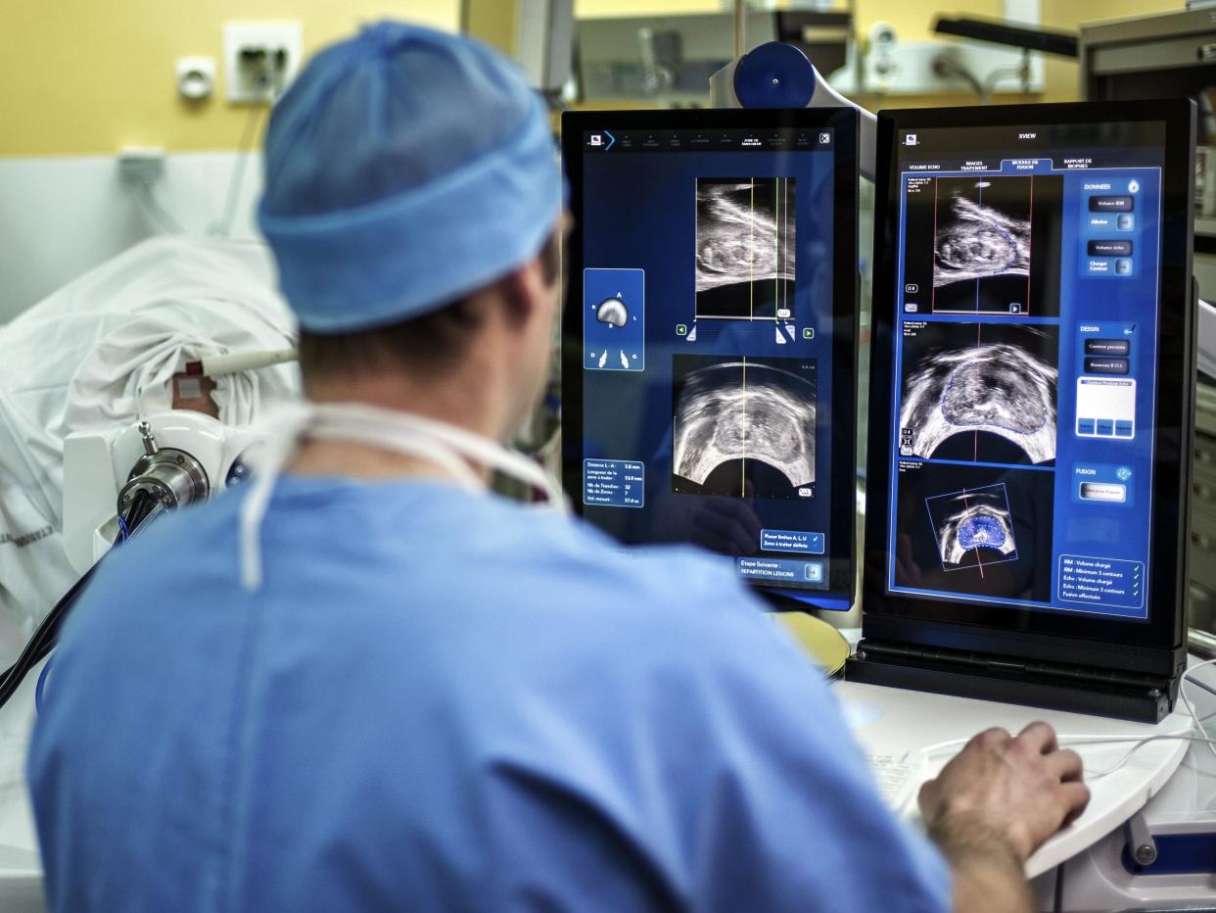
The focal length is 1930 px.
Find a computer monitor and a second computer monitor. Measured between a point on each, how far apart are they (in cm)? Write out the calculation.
Computer monitor: pixel (1029, 403), depth ~ 176.7 cm
Second computer monitor: pixel (715, 336), depth ~ 186.2 cm
Gap in the image plane ~ 28.9 cm
Depth gap = 186.2 - 176.7 = 9.5 cm
Straight-line distance = sqrt(gap in the image plane**2 + depth gap**2) = sqrt(28.9**2 + 9.5**2) = 30.4 cm
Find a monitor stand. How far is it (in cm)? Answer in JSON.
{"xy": [1030, 672], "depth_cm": 179.9}
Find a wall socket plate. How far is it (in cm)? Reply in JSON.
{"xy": [260, 59], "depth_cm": 390.8}
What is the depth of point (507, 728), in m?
1.189
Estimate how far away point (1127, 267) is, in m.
1.729
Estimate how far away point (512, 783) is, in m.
1.190
